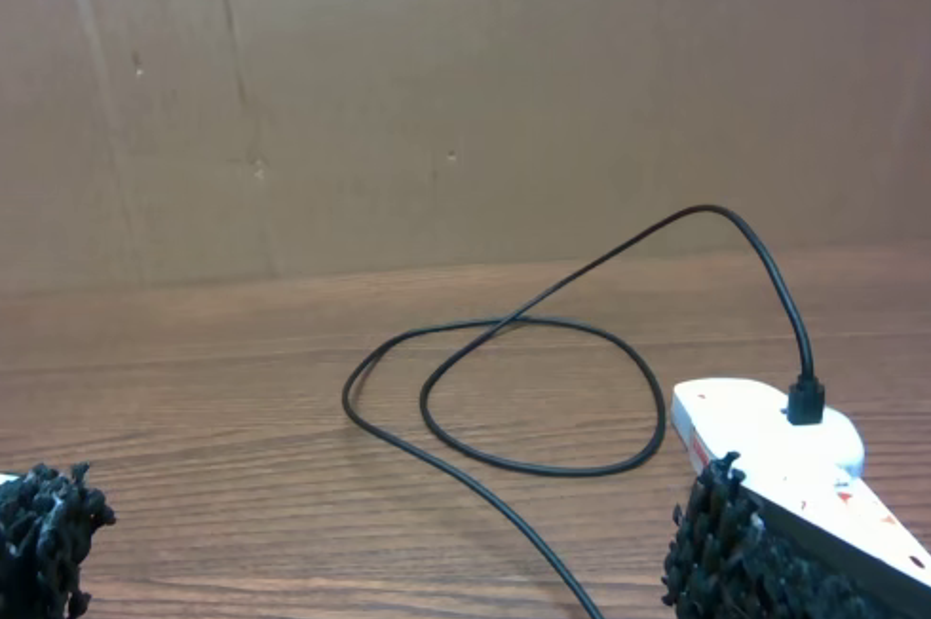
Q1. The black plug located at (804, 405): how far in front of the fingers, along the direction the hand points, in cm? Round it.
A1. 17 centimeters in the pointing direction.

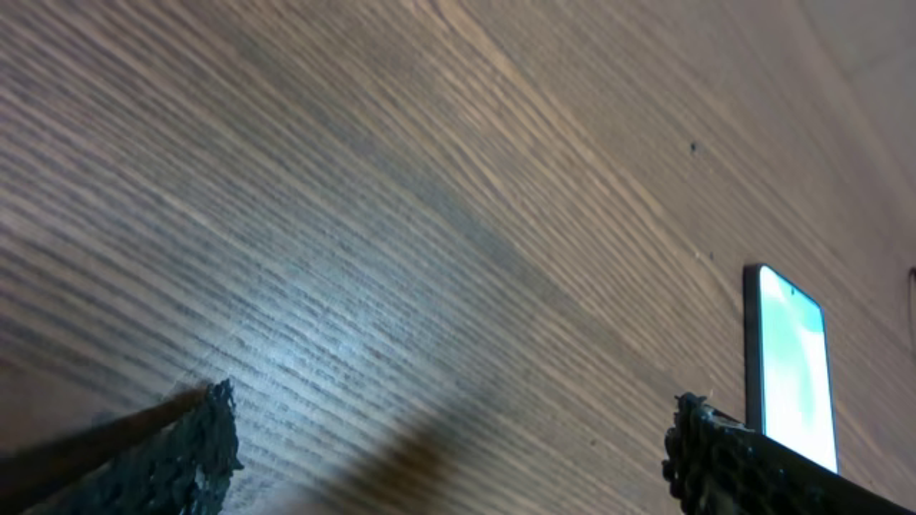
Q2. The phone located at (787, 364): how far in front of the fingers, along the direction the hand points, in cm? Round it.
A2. 12 centimeters in the pointing direction.

